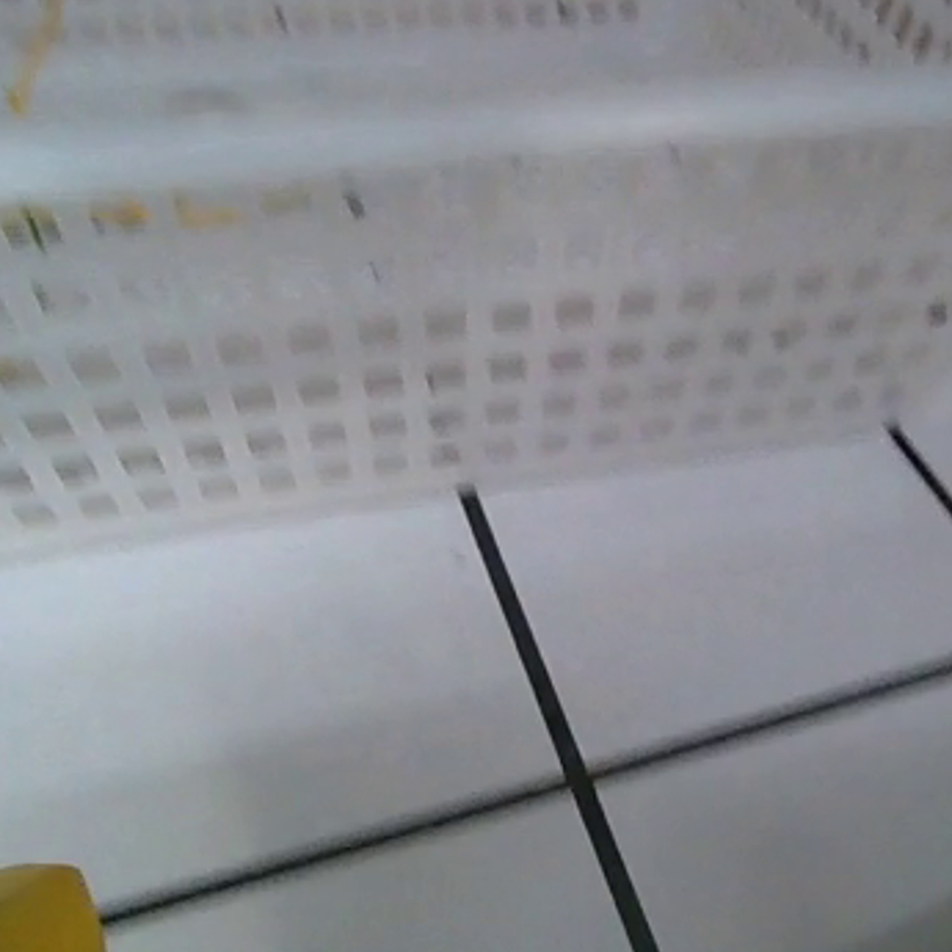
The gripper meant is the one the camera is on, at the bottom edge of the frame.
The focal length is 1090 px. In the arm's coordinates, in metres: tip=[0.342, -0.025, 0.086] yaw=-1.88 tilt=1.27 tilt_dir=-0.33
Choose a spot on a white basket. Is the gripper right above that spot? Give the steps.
White basket: at (415, 329)
Going straight down, the gripper lands: below the picture
Offset right in the picture ≈ -0.032 m
Offset up in the picture ≈ 0.104 m
Picture right, in the arm's axes = (cos(yaw), sin(yaw)) = (cos(-1.88), sin(-1.88)) = (-0.304, -0.953)
Picture up, in the arm's axes = (-sin(yaw), cos(yaw)) = (0.953, -0.304)
Move = offset right × picture right + offset up × picture up = -0.032 × (-0.304, -0.953) + 0.104 × (0.953, -0.304) = (0.109, -0.001) m
Target = tip + move = (0.342, -0.025) + (0.109, -0.001) = (0.451, -0.026) m
Length of the move = √(0.109² + (-0.001)²) = 0.109 m
Lined up (within 0.02 m)? 0.109 ≥ 0.02, so no
